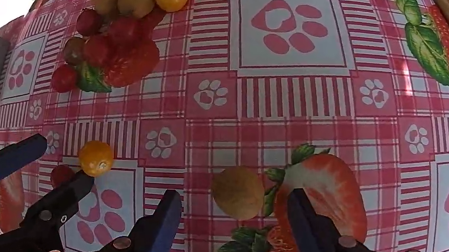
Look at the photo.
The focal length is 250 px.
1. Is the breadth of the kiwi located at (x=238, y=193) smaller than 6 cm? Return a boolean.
True
